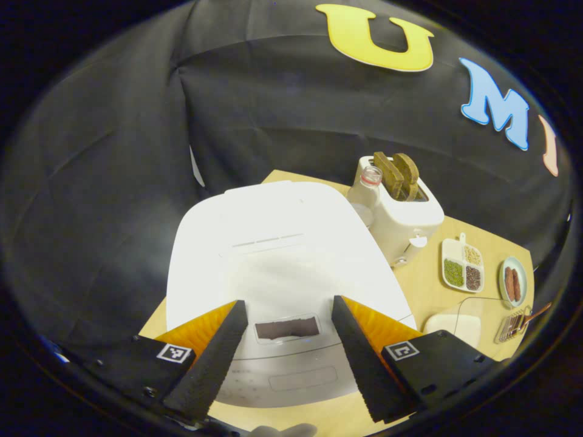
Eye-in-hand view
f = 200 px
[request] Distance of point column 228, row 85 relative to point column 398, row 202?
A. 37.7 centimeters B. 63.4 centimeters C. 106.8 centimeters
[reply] B
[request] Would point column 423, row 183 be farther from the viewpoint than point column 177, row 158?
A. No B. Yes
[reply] A
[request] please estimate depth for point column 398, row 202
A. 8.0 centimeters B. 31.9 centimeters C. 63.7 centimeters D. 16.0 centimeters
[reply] B
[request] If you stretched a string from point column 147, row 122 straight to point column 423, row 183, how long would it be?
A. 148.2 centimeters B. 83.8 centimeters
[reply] B
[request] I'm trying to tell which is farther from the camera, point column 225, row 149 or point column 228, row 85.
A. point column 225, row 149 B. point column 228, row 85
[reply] A
